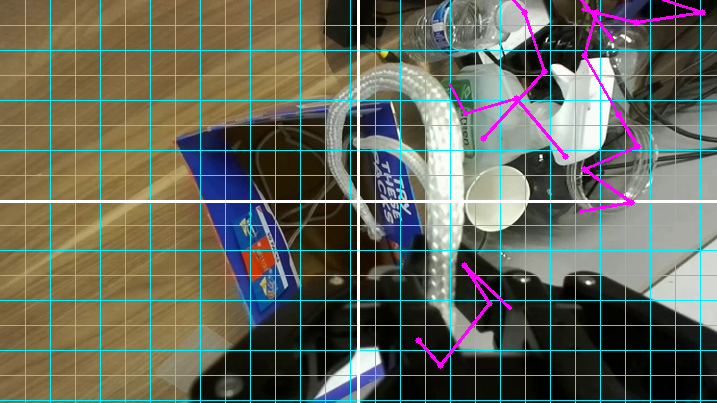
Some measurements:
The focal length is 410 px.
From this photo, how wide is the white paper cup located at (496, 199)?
80 millimeters
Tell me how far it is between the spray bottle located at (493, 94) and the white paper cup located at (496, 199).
152 millimeters
